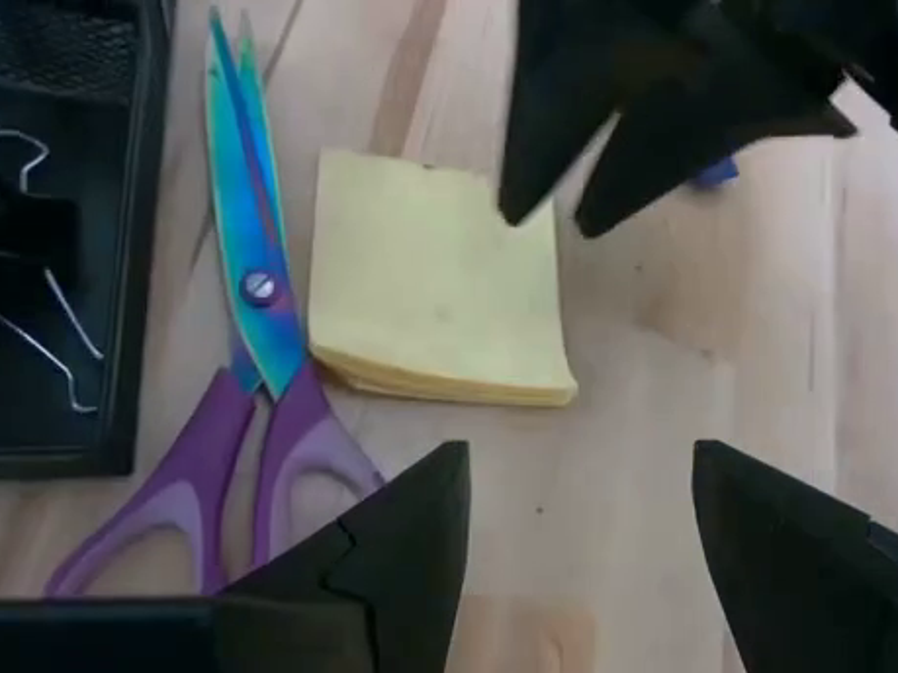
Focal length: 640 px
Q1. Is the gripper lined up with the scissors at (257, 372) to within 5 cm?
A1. no

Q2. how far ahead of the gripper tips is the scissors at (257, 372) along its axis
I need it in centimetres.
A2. approx. 5.6 cm

